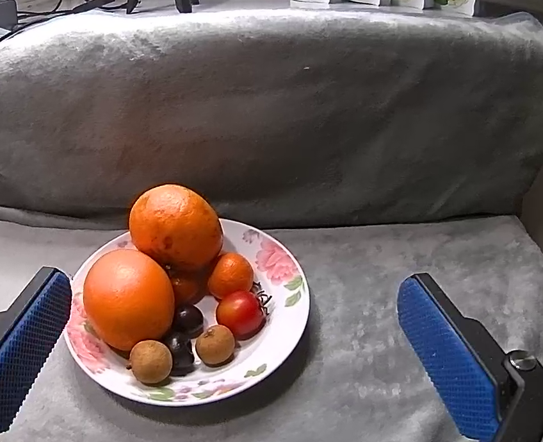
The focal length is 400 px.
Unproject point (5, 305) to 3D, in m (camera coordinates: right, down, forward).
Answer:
(-0.228, 0.084, 0.284)

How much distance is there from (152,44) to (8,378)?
272 mm

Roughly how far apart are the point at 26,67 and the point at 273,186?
0.807ft

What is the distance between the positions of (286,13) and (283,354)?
0.825ft

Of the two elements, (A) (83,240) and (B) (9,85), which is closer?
(B) (9,85)

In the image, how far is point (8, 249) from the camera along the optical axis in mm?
339

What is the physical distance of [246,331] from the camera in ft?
0.883

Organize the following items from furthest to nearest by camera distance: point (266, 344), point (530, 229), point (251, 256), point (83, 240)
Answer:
1. point (530, 229)
2. point (83, 240)
3. point (251, 256)
4. point (266, 344)

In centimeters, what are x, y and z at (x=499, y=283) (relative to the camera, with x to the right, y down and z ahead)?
(20.2, 6.2, 30.7)

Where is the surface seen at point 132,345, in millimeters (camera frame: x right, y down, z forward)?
(-88, 84, 239)

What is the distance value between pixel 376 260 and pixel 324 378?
0.127 metres

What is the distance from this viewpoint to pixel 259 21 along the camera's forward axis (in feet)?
0.910

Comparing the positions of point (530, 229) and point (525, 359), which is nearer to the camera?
point (525, 359)

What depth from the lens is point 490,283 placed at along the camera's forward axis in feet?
1.013

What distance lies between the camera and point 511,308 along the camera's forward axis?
11.19 inches

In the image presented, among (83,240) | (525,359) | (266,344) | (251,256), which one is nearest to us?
(525,359)

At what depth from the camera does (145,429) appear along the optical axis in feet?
0.718

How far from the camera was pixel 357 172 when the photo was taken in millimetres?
347

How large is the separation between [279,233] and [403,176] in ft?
0.419

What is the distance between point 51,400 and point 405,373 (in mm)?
244

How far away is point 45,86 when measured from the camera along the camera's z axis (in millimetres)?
280

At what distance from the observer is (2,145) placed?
12.42 inches

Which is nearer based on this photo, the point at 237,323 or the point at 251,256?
the point at 237,323
